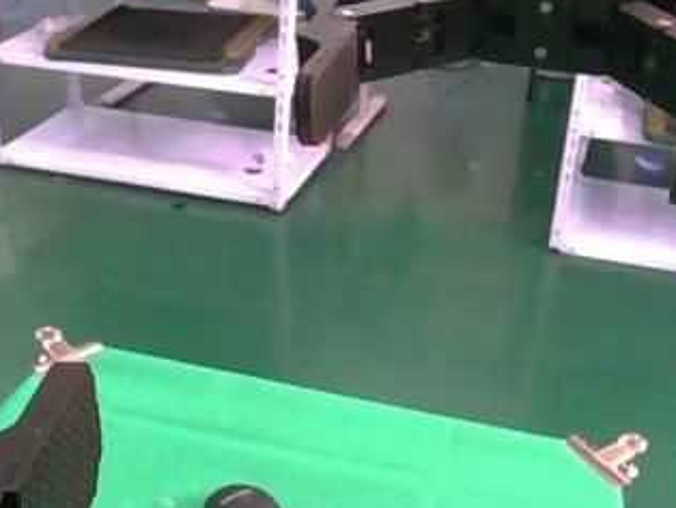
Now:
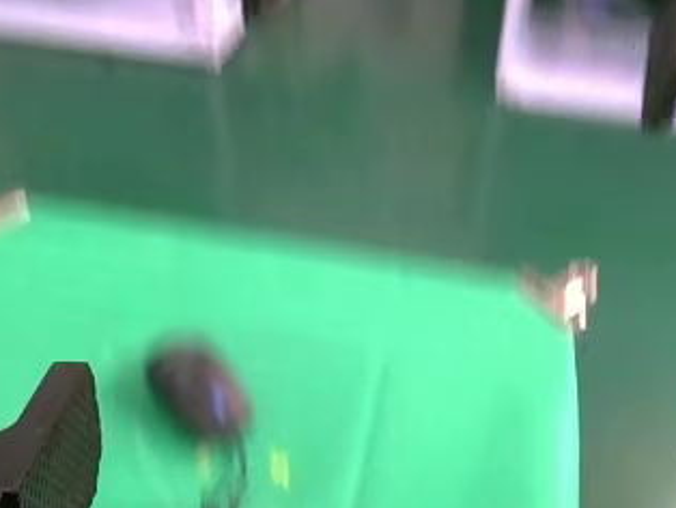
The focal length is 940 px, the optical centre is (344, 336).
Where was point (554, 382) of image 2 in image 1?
out of view
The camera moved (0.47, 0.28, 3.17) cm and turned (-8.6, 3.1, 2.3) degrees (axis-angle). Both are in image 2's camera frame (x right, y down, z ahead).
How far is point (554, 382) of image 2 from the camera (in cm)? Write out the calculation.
Same point in image 1: out of view, so can't triangulate
Estimated depth ≈ 70.5 cm
